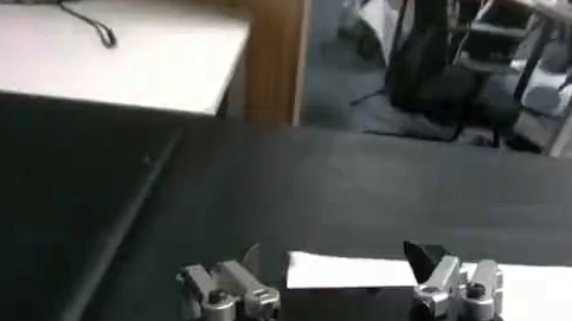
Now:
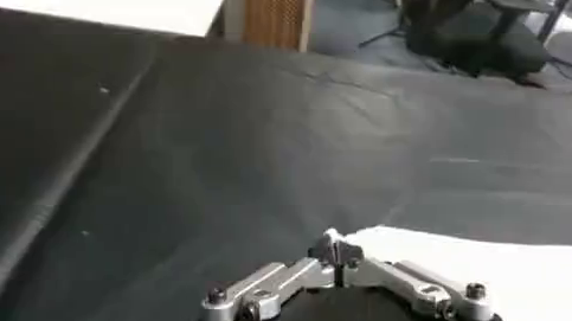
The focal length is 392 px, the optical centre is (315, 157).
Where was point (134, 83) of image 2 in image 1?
[167, 153]
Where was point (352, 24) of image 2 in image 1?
[344, 84]
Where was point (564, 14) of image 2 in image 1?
[537, 71]
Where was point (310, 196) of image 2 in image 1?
[298, 232]
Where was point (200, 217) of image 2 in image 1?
[220, 248]
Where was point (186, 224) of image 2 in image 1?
[210, 253]
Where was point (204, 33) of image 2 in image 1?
[214, 112]
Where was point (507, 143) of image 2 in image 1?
[450, 191]
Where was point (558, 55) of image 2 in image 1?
[535, 106]
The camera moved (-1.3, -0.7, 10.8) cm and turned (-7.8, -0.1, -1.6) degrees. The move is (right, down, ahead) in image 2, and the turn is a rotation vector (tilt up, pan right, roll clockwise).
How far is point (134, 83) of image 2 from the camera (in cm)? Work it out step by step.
In image 1: (167, 153)
Lens distortion: small
Corrected for the turn = (167, 153) rotated by (7.8, 0.1, 1.6) degrees = (167, 95)
Parallax in x = 167 - 134 = 33 px
Pixels from centre = 167 - 315 = -148 px
Depth = (focal length * move right - pixels from centre * move ahead) / parallax = (392 * (-1.3) - (-148) * 10.8) / 33 = (-509.6 - (-1598.4)) / 33 = 1088.8 / 33 = 33.0 cm
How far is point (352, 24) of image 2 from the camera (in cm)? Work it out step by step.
In image 1: (344, 84)
Lens distortion: small
Corrected for the turn = (344, 84) rotated by (7.8, 0.1, 1.6) degrees = (349, 28)
Parallax in y = 28 - 24 = 4 px, too small to triangulate
Depth by eye: about 261.3 cm
